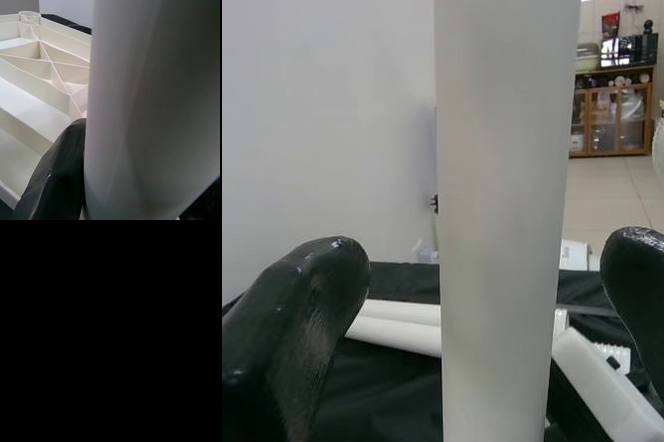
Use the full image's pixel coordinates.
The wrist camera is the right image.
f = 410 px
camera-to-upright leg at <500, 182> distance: 0.09 metres
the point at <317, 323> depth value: 0.07 metres
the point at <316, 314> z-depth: 0.07 metres
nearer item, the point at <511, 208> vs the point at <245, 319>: the point at <245, 319>
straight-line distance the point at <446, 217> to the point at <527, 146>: 0.03 metres
